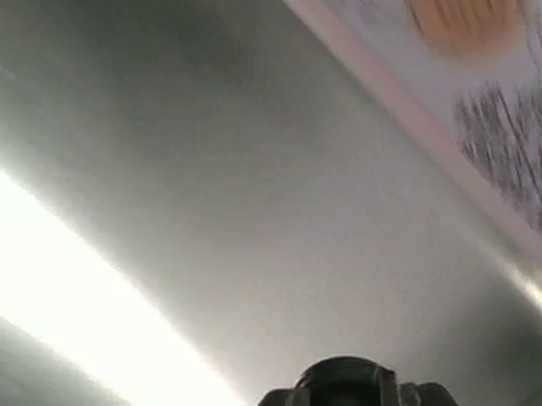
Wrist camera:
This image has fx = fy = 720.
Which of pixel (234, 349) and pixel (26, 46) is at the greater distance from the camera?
pixel (234, 349)
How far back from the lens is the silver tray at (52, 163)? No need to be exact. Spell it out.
seven inches
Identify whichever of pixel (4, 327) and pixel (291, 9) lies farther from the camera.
pixel (4, 327)
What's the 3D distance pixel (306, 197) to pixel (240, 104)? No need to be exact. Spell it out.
one inch
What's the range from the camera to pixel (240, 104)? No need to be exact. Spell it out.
six inches
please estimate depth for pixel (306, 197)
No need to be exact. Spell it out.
seven inches
